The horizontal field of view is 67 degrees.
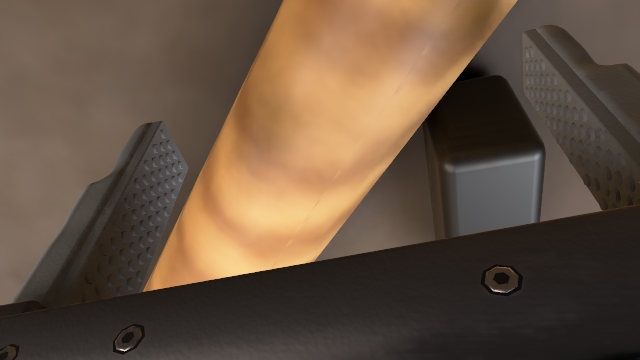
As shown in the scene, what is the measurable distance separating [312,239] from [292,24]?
0.089 metres

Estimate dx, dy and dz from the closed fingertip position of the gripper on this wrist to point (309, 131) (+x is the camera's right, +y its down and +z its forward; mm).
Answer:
(-9, 6, 17)

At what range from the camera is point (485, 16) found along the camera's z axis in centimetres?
14.6

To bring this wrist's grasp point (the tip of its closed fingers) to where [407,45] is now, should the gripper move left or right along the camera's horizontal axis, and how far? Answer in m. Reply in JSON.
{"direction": "right", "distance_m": 0.021}

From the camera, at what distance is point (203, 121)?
0.246m

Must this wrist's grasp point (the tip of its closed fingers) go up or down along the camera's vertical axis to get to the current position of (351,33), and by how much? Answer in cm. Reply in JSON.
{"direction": "up", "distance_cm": 2.2}

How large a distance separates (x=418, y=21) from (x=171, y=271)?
163mm

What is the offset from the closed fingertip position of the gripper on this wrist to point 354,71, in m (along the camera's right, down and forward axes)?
(0.005, -0.011, 0.002)

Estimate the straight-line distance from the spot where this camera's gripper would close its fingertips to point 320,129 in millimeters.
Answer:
17

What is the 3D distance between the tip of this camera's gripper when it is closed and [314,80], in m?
0.015

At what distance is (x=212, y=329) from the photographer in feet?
0.211

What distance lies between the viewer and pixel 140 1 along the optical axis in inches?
8.25

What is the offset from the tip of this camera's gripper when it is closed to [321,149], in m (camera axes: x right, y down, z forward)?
(-0.005, 0.012, 0.020)

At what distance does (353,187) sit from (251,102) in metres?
0.051

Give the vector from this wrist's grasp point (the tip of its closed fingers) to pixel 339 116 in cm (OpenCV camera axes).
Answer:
(0.1, 0.2, 1.2)

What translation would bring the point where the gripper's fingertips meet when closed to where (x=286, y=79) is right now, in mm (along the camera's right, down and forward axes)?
(-17, -11, 14)

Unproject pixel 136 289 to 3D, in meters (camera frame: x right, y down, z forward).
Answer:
(-0.047, 0.028, 0.123)

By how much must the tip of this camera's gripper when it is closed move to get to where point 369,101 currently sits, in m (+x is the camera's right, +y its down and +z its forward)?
(0.011, -0.003, 0.008)

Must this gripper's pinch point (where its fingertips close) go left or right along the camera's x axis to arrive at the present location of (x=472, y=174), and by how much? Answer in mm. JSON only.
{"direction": "right", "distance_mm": 52}

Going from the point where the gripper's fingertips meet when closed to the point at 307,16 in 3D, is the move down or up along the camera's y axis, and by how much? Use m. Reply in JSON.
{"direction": "up", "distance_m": 0.029}
